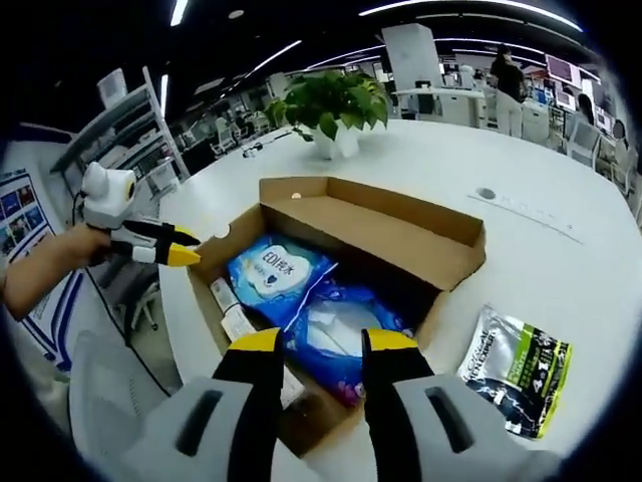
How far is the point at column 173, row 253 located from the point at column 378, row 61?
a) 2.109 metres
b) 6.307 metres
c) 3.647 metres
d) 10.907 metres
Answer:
b
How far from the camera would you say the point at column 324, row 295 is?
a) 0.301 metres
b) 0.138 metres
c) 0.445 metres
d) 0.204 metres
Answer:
d
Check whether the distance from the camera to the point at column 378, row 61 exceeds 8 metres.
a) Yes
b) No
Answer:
b
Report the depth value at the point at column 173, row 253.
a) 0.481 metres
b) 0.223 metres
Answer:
b
